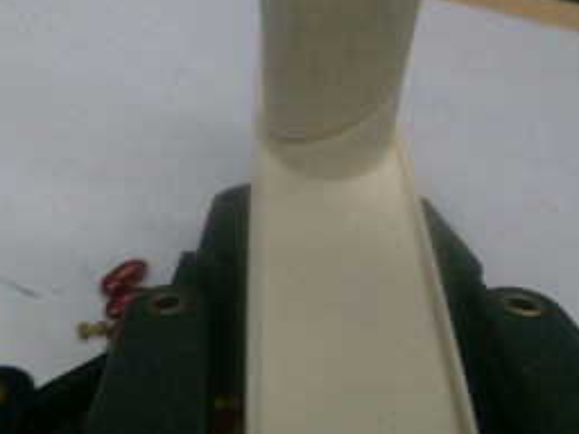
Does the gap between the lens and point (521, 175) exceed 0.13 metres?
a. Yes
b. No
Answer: a.
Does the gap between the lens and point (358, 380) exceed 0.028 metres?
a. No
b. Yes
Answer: b.
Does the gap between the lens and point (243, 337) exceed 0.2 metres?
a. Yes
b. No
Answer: b.
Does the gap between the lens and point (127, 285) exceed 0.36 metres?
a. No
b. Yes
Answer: a.
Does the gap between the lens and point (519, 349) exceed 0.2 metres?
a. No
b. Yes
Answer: a.
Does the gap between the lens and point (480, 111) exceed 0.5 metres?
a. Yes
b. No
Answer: b.
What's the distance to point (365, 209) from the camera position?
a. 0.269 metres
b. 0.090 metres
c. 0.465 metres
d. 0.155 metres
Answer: b.
